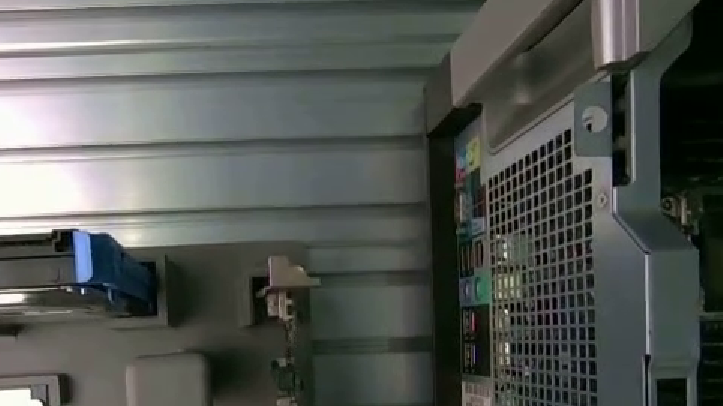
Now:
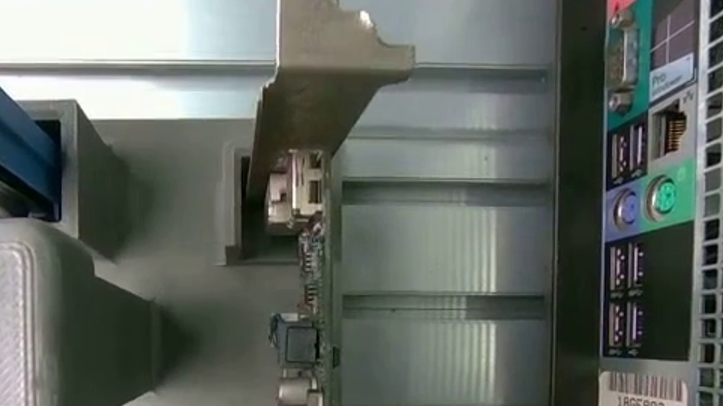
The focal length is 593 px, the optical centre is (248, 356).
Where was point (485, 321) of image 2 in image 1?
[398, 352]
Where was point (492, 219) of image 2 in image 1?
[399, 292]
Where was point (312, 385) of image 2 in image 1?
[293, 399]
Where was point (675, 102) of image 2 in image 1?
[480, 240]
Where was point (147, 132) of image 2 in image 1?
[195, 251]
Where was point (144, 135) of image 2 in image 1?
[193, 253]
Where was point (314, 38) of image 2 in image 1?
[284, 277]
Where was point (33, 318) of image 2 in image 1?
[201, 387]
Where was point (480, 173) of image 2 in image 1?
[392, 265]
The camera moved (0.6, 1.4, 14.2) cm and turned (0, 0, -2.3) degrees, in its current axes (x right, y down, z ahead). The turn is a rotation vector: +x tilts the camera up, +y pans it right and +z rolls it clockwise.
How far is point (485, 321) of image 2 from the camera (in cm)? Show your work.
Match in image 1: (398, 352)
Lens distortion: small
With the camera's turn undone = (398, 352) rotated by (0, 0, 2.3) degrees = (398, 358)
Shift in x = 398 - 485 = -87 px
Pixels from centre = 398 - 248 = 150 px
Depth = (focal length · move right - pixels from centre · move ahead) / shift = (593 · 0.6 - 150 · 14.2) / (-87) = (355.8 - 2130) / (-87) = -1774.2 / (-87) = 20.4 cm
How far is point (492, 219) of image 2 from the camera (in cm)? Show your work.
Match in image 1: (399, 292)
Lens distortion: small
With the camera's turn undone = (399, 292) rotated by (0, 0, 2.3) degrees = (401, 298)
Shift in x = 401 - 492 = -91 px
Pixels from centre = 401 - 248 = 153 px
Depth = (focal length · move right - pixels from centre · move ahead) / shift = (593 · 0.6 - 153 · 14.2) / (-91) = (355.8 - 2172.6) / (-91) = -1816.8 / (-91) = 20.0 cm
